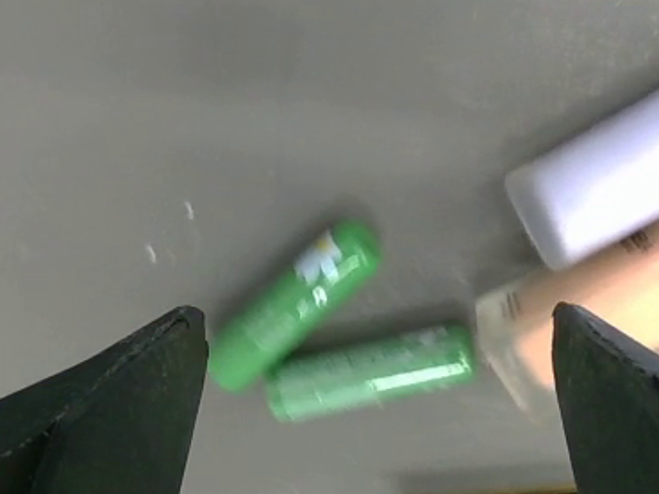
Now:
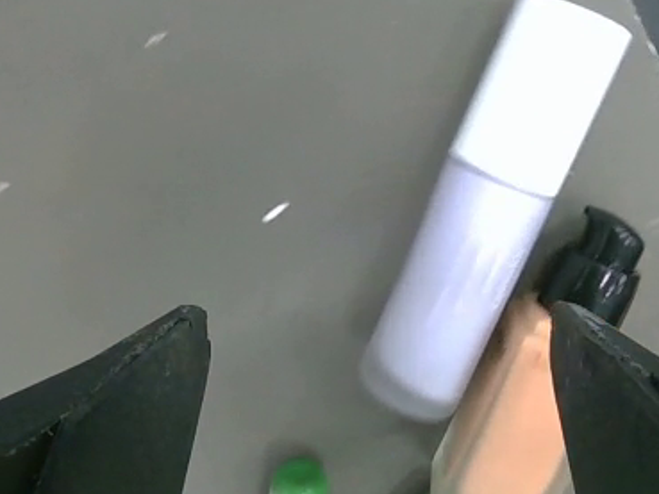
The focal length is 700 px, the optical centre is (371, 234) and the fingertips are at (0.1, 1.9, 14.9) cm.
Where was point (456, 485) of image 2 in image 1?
[520, 332]
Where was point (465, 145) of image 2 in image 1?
out of view
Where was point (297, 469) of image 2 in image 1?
[363, 234]
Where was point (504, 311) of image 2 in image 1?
out of view
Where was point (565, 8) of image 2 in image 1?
out of view
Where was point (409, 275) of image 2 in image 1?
[615, 127]
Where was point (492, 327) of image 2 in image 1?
[649, 221]
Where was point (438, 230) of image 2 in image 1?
out of view
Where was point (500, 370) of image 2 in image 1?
[637, 261]
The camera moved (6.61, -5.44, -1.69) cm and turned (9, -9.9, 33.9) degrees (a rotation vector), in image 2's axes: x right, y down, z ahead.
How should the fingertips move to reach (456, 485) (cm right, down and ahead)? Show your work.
Match in image 1: (520, 332)
Lens distortion: small
Without the rotation = (520, 332) rotated by (-9, 9.9, -33.9) degrees = (717, 304)
Parallax in x = 717 - 456 = 261 px
Pixels from centre = 717 - 371 = 346 px
Depth = (focal length × move right - pixels from centre × move ahead) / parallax = (700 × 6.61 - 346 × (-1.69)) / 261 = (4627 - (-584.74)) / 261 = 5211.74 / 261 = 20.0 cm
Right of the camera = (x - centre x) × depth / focal length = (456 - 371) × 20.0 / 700 = 2.4 cm
Down from the camera = (y - centre y) × depth / focal length = (485 - 234) × 20.0 / 700 = 7.2 cm
From the fingertips = (right, down, depth) - fingertips = (2.4, 7.2, 20.0) - (0.1, 1.9, 14.9) = (2.3, 5.3, 5.1) cm
Between the fingers? no
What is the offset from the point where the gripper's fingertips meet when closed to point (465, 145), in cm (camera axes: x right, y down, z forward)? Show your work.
Match in image 1: out of view, so can't triangulate
Estimated depth ≈ 18.1 cm
Right of the camera = (x - centre x) × depth / focal length = (465 - 371) × 18.1 / 700 = 2.4 cm
Down from the camera = (y - centre y) × depth / focal length = (145 - 234) × 18.1 / 700 = -2.3 cm
From the fingertips = (right, down, depth) - fingertips = (2.4, -2.3, 18.1) - (0.1, 1.9, 14.9) = (2.3, -4.2, 3.2) cm
Between the fingers? no
